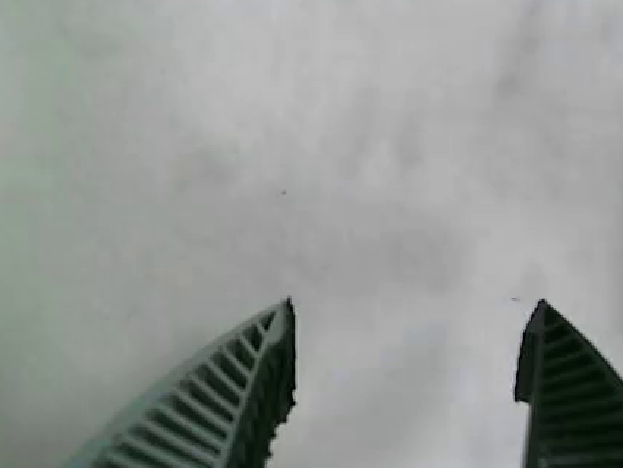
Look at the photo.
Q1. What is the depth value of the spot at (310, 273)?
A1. 0.138 m

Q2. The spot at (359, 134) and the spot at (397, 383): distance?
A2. 0.051 m

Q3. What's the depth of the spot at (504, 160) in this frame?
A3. 0.128 m

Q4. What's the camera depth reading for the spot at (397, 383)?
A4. 0.138 m

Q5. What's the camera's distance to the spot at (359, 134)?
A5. 0.132 m

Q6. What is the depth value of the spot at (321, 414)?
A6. 0.142 m

